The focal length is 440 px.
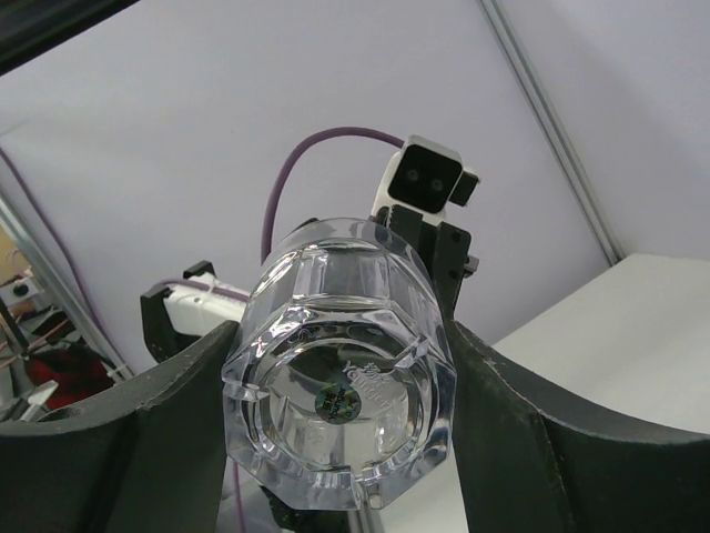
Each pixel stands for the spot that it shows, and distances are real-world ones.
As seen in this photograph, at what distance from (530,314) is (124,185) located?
2.910 ft

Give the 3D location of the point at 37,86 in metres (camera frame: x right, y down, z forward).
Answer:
(-0.577, -0.335, 0.781)

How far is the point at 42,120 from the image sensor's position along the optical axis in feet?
2.59

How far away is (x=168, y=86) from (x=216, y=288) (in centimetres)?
52.3

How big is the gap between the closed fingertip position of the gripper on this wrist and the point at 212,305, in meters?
0.35

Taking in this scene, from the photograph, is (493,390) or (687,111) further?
(687,111)

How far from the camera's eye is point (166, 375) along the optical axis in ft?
0.32

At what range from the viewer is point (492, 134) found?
91.4 centimetres

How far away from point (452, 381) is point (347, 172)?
2.628ft

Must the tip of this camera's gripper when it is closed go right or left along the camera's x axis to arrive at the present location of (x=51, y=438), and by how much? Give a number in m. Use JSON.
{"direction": "left", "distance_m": 0.035}

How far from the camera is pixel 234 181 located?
85.0cm

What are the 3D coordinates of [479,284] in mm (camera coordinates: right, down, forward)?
(275, 32, 955)

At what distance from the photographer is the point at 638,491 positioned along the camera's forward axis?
47mm

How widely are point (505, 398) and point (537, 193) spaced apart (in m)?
0.96

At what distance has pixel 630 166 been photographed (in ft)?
2.62

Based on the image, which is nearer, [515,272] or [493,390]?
[493,390]

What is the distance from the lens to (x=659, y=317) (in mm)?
697

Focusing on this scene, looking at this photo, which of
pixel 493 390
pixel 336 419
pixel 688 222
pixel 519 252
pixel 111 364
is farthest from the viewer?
pixel 519 252

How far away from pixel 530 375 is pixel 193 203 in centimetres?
84.3

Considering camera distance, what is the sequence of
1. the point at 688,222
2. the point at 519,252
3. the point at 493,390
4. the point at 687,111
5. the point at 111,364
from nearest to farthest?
the point at 493,390
the point at 687,111
the point at 688,222
the point at 111,364
the point at 519,252

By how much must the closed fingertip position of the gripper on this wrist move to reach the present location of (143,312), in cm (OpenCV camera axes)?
(-24.4, 3.0, 35.9)

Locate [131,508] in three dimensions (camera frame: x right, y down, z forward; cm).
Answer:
(-3.7, 4.0, 7.2)

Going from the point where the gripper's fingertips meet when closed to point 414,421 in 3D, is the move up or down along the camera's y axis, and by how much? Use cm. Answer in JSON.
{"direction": "down", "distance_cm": 2.1}

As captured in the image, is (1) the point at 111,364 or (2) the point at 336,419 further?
(1) the point at 111,364

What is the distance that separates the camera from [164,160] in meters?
0.83

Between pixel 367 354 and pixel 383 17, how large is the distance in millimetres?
897

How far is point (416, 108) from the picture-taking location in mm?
884
